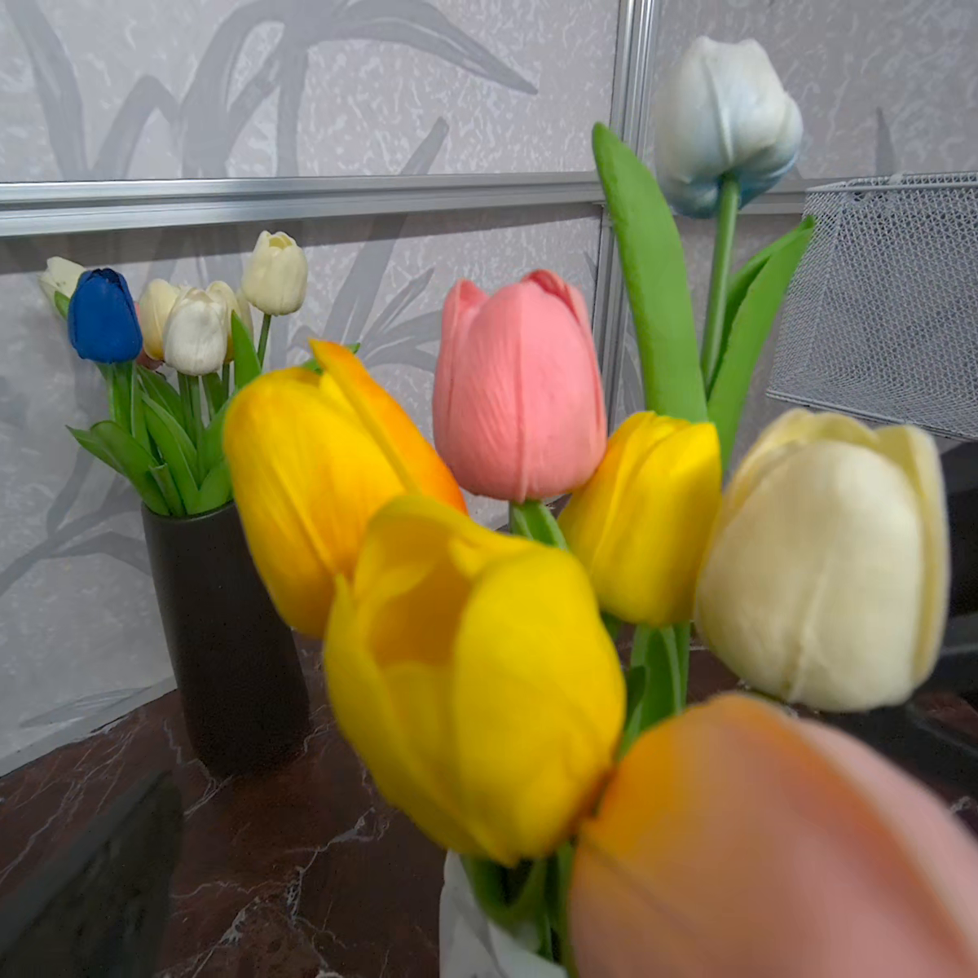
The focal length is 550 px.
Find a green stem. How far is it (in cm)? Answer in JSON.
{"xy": [731, 181], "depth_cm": 15.6}
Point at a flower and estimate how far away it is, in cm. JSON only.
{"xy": [829, 565], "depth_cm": 9.2}
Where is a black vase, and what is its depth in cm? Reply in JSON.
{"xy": [226, 633], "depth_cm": 38.5}
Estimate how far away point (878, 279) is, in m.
0.526
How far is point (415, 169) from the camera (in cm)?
55.7
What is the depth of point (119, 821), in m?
0.079
